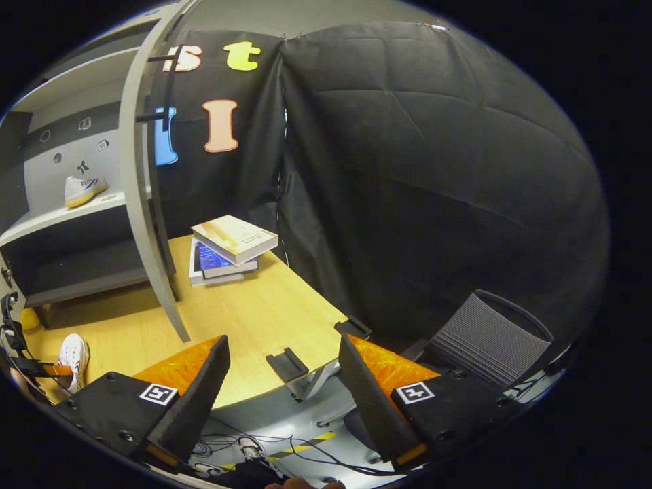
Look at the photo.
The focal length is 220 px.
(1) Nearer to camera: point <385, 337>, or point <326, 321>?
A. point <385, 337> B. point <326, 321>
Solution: B
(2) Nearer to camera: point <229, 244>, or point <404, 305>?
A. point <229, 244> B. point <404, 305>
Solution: A
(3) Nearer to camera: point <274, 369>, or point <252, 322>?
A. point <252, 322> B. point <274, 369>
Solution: B
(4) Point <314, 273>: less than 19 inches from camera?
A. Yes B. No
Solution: B
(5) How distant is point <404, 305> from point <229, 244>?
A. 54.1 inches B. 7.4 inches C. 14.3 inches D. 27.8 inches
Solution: D
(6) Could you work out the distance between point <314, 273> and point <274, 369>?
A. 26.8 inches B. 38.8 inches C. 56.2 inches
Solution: A
